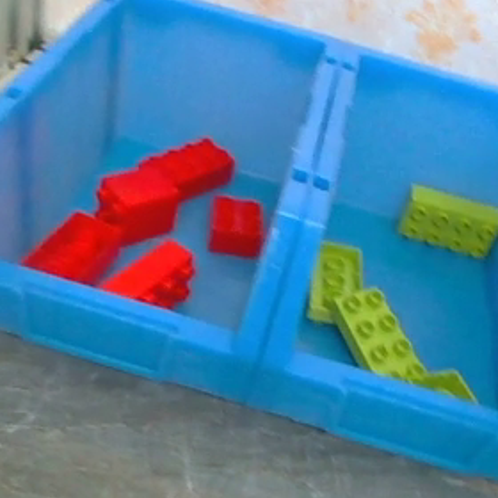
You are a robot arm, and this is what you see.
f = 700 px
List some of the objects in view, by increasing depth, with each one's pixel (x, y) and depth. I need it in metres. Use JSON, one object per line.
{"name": "red toy brick", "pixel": [162, 276], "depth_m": 0.370}
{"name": "green toy brick", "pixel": [449, 381], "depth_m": 0.370}
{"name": "red toy brick", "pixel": [82, 248], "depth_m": 0.388}
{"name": "green toy brick", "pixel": [365, 321], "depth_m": 0.389}
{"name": "red toy brick", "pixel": [143, 203], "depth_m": 0.414}
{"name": "green toy brick", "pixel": [338, 273], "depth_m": 0.432}
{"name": "red toy brick", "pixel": [237, 224], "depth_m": 0.443}
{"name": "red toy brick", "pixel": [201, 166], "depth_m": 0.471}

